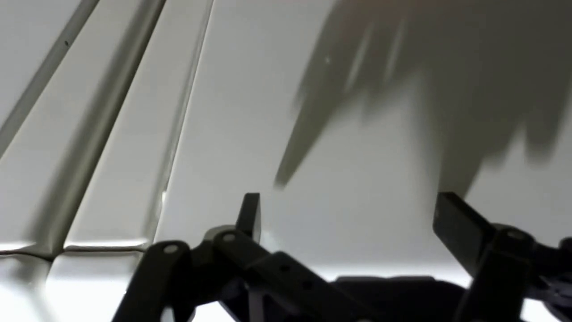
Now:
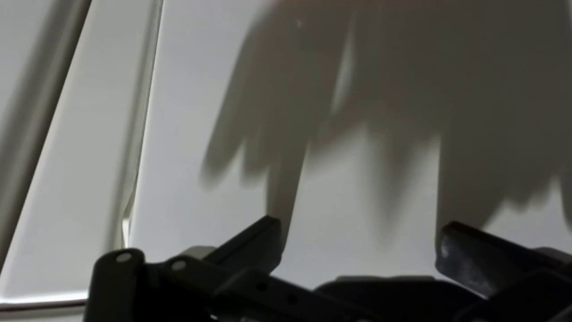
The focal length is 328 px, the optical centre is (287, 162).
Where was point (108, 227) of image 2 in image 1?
[152, 195]
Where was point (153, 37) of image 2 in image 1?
[194, 57]
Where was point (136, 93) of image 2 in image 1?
[179, 98]
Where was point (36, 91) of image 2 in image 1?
[104, 96]
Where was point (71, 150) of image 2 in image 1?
[128, 140]
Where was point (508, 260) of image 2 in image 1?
on the gripper
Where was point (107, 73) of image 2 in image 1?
[158, 83]
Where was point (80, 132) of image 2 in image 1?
[135, 126]
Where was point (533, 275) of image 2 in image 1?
on the gripper
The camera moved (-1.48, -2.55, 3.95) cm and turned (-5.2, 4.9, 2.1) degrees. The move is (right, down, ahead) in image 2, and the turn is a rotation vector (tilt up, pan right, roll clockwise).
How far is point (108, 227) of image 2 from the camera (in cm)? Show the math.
In image 1: (152, 195)
Lens distortion: small
Without the rotation = (152, 195) rotated by (5.2, -4.9, -2.1) degrees = (120, 171)
Shift in y = 171 − 227 = -56 px
Pixels from centre = 171 − 162 = 9 px
Depth = (focal length × move down − pixels from centre × move ahead) ÷ shift = (328 × (-2.55) − 9 × 3.95) ÷ (-56) = (-836.4 − 35.55) ÷ (-56) = -871.95 ÷ (-56) = 15.6 cm
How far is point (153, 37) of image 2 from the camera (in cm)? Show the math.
In image 1: (194, 57)
Lens distortion: small
Without the rotation = (194, 57) rotated by (5.2, -4.9, -2.1) degrees = (154, 24)
Shift in y = 24 − 37 = -13 px
Pixels from centre = 24 − 162 = -138 px
Depth = (focal length × move down − pixels from centre × move ahead) ÷ shift = (328 × (-2.55) − (-138) × 3.95) ÷ (-13) = (-836.4 − (-545.1)) ÷ (-13) = -291.3 ÷ (-13) = 22.4 cm
